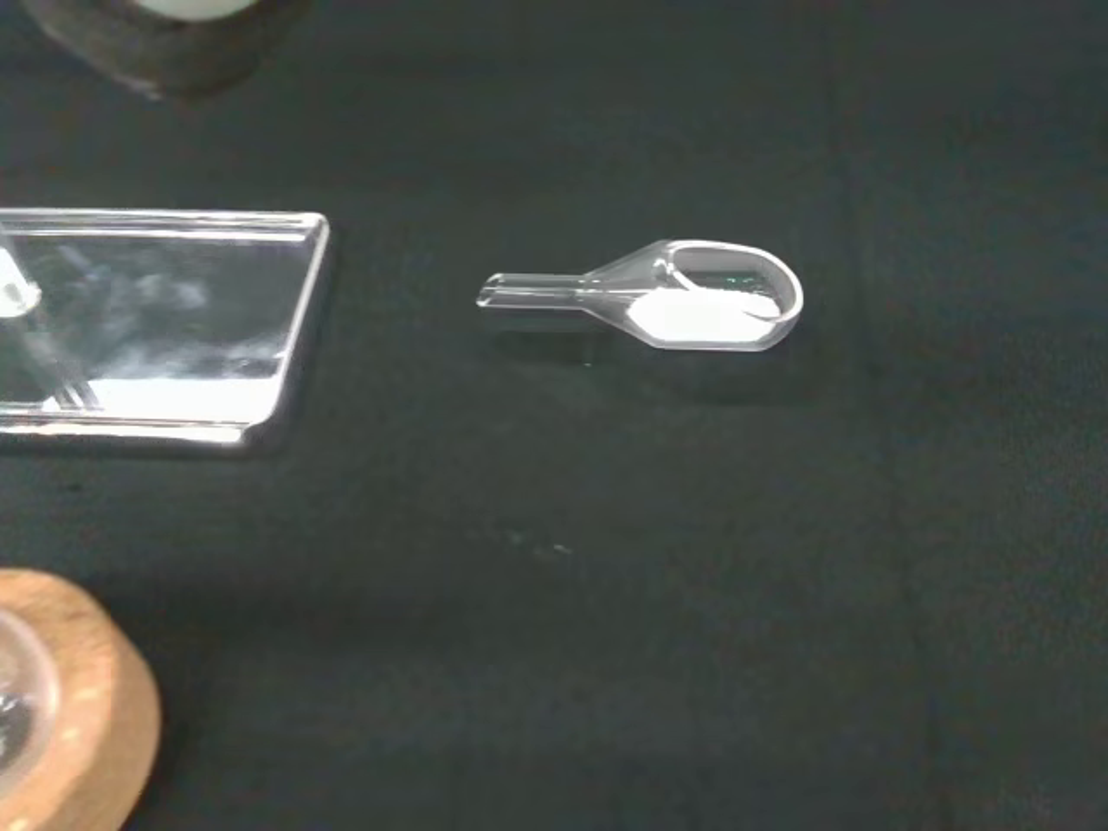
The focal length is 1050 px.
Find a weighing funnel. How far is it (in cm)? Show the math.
Pixel: (693, 303)
Edge pixels: (482, 288), (802, 300)
Apparent span = sqrt((802 - 482)^2 + (300 - 288)^2) = 320 px
True span ≈ 10.7 cm
Distance from the camera = focal length * true span / apparent span = 1050 * 10.7 / 320 = 35.1 cm
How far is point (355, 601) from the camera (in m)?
0.30
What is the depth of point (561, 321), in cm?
36.3
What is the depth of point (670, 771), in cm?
26.8
